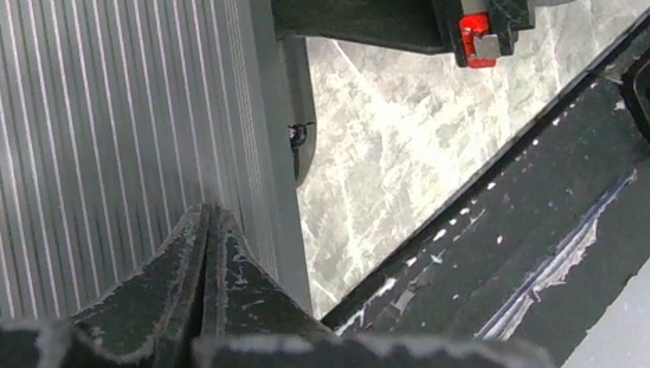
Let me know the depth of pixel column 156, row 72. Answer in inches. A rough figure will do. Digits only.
5
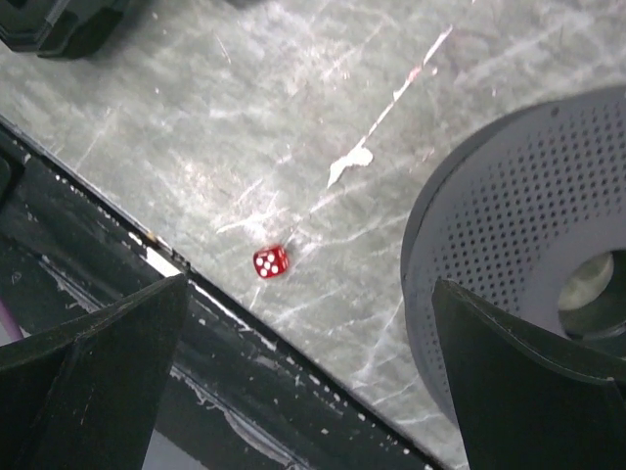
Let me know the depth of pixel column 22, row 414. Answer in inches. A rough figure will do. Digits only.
3
